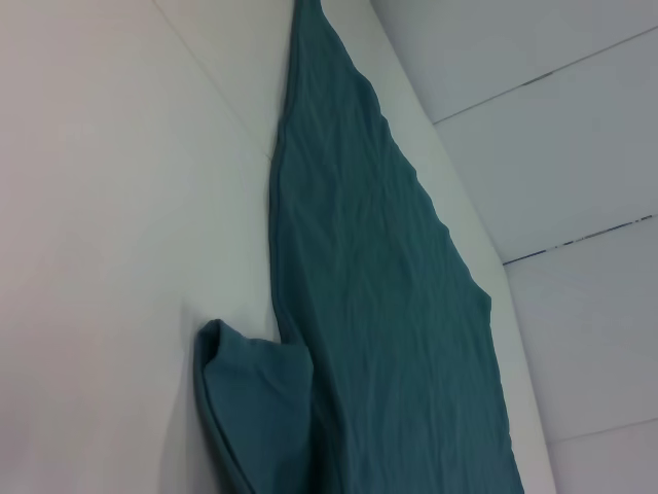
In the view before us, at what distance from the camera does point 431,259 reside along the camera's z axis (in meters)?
0.69

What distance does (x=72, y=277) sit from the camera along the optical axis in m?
0.21

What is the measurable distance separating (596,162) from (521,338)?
13.06 inches

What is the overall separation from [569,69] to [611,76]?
0.07 metres

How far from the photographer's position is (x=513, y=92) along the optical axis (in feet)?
3.22

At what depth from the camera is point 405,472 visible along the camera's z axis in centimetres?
41.6

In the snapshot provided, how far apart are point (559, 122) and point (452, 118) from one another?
16.9 centimetres

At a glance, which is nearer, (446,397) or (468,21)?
(446,397)

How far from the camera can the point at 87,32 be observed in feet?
0.87

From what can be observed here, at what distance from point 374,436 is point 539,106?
762 millimetres

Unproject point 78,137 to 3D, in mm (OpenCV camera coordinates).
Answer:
(-92, -43, 238)

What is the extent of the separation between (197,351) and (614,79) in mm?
904

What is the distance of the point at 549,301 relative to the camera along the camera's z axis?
45.31 inches

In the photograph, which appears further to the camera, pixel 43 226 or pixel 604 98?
pixel 604 98

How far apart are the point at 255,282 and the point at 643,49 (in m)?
0.84

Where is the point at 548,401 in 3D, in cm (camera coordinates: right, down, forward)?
(37.4, 24.9, 104.6)

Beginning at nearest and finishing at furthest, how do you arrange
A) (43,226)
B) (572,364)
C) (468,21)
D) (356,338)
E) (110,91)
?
(43,226)
(110,91)
(356,338)
(468,21)
(572,364)

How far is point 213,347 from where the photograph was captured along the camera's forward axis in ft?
0.89

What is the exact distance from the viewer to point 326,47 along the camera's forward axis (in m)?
0.59

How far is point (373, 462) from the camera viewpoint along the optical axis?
37.1 cm

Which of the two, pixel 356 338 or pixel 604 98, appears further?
pixel 604 98

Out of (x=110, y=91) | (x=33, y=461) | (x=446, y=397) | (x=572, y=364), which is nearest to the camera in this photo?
(x=33, y=461)

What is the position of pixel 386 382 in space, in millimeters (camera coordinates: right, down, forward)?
(45, 92, 442)
